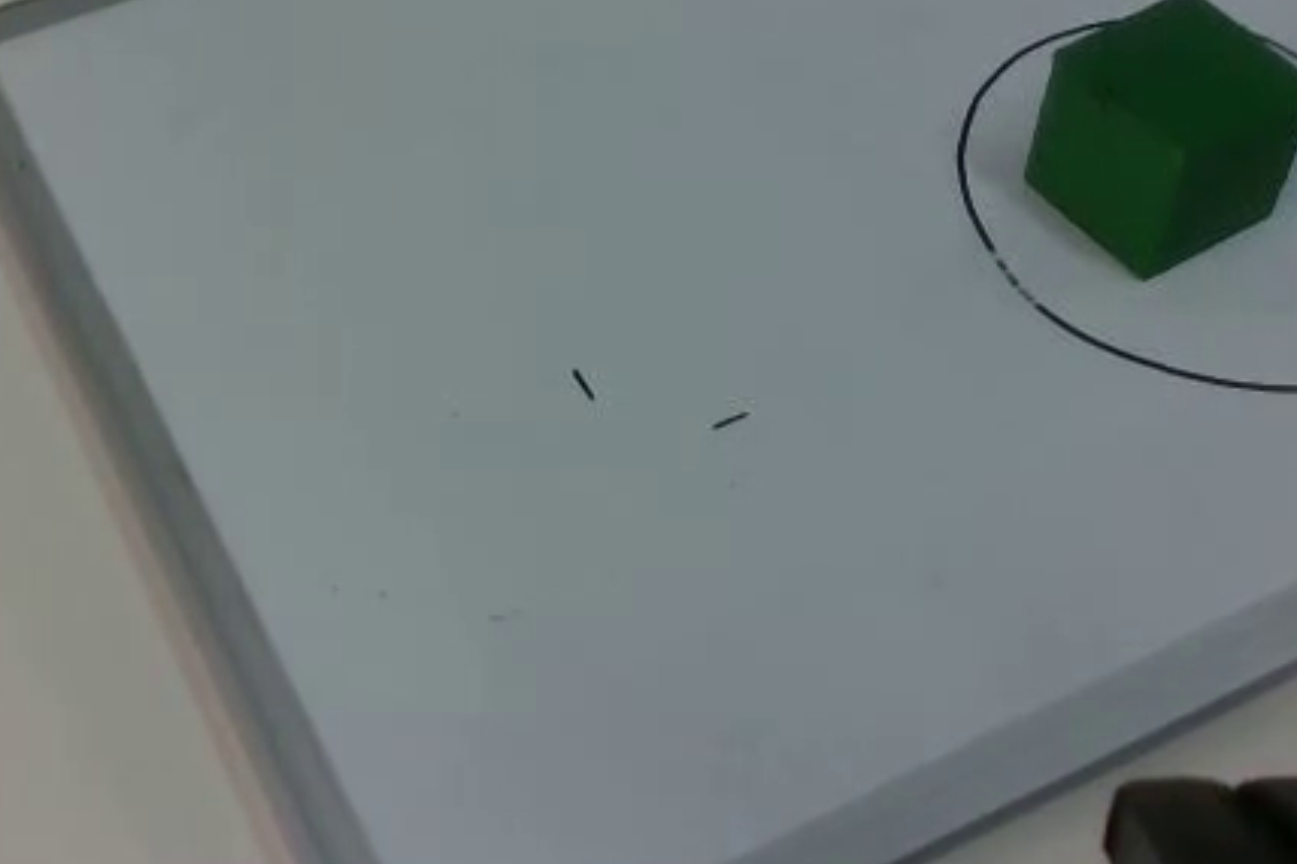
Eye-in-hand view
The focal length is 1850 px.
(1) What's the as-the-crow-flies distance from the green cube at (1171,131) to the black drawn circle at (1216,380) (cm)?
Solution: 6.7 centimeters
